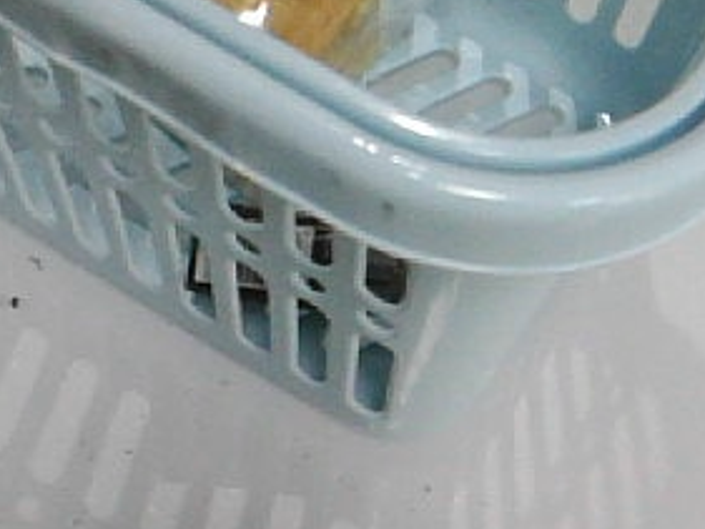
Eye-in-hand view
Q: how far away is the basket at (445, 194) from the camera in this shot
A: 20.7 cm
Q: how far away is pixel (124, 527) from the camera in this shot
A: 36.2 cm
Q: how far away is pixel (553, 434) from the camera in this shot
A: 38.9 cm
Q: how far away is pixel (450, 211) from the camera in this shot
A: 20.8 cm
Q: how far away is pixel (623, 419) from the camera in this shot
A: 39.4 cm
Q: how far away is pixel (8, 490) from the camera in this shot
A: 36.5 cm
